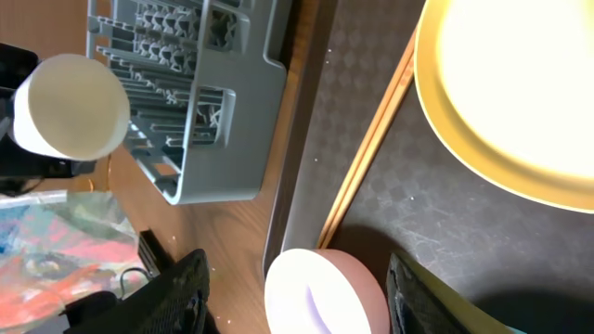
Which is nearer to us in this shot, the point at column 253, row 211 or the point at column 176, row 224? the point at column 253, row 211
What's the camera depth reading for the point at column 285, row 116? about 33.3 centimetres
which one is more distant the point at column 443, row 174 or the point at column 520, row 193 the point at column 443, row 174
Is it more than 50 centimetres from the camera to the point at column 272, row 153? no
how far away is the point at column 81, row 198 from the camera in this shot about 91.8 centimetres
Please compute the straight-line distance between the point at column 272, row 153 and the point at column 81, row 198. about 85.5 centimetres
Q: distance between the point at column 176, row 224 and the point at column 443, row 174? about 48.2 centimetres
